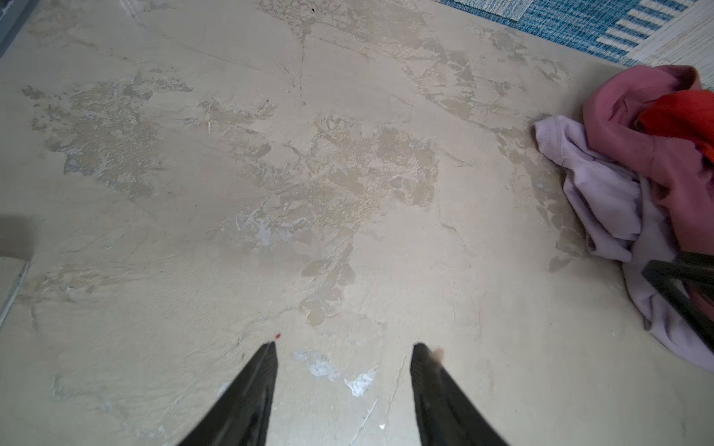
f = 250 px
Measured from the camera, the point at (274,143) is 25 centimetres away.
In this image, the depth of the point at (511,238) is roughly 28 centimetres.
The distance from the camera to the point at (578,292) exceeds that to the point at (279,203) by 4 centimetres.
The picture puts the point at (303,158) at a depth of 26 centimetres.
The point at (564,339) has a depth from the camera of 26 centimetres.
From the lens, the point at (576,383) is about 25 centimetres away.
